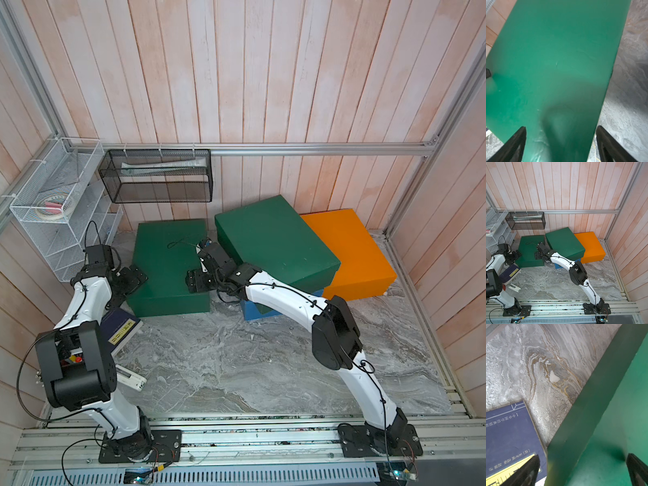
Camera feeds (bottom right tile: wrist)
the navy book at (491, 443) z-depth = 162 mm
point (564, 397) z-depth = 192 mm
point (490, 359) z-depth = 167 mm
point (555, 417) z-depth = 190 mm
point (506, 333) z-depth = 170 mm
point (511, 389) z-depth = 174 mm
